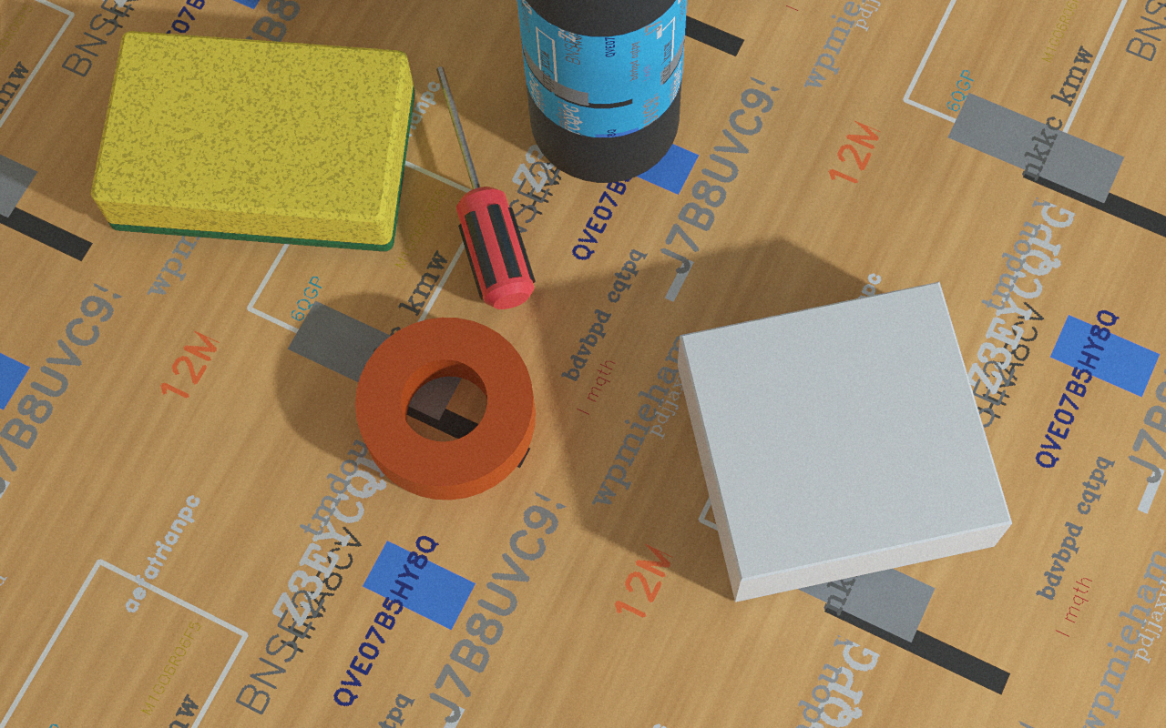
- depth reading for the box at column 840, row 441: 26in
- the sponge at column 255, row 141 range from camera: 28in
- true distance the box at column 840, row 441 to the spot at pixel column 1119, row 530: 4in
